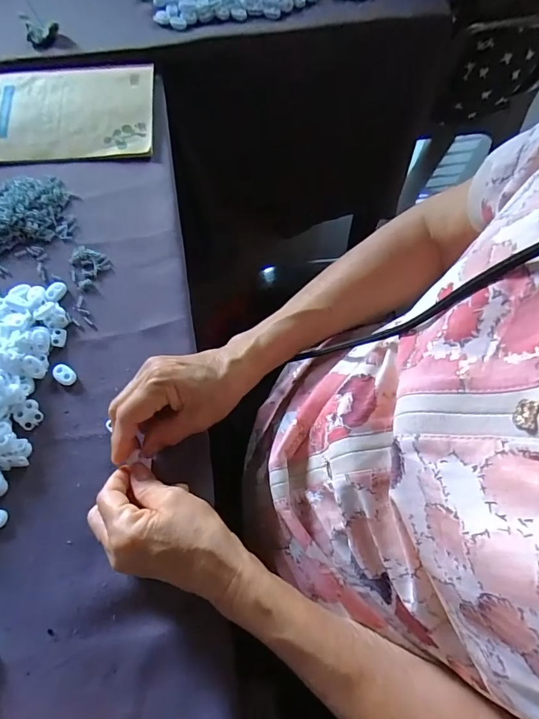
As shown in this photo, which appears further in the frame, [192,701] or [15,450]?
[15,450]

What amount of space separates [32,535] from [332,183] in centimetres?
70.0

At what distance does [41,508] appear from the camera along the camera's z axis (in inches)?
12.37

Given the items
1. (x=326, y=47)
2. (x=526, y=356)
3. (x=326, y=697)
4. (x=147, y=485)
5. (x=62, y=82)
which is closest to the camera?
(x=526, y=356)

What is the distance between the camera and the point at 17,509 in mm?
313

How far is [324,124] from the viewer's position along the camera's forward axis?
2.139 ft

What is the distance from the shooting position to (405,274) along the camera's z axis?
0.36 m

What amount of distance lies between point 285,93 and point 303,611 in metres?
0.63

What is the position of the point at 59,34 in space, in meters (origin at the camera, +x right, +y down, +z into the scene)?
(-0.273, -0.415, 0.537)

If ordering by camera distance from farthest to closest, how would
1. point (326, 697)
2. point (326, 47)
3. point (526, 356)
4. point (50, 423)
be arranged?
point (326, 47), point (50, 423), point (326, 697), point (526, 356)

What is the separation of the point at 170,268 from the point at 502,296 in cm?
30.2

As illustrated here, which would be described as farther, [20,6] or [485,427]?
[20,6]

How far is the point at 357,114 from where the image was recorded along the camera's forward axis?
0.65 meters

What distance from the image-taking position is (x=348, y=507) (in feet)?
0.85

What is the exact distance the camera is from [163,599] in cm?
28.8

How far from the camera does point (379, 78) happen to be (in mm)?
627

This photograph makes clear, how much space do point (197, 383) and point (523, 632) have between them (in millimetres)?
226

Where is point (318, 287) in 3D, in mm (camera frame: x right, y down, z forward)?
(40, -60, 366)

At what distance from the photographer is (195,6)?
558mm

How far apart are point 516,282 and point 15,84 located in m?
0.61

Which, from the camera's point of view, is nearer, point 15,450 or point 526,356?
point 526,356

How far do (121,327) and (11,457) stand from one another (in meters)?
0.15

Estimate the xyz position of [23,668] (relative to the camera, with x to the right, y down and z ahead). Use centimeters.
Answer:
(-17.6, 22.1, 26.7)
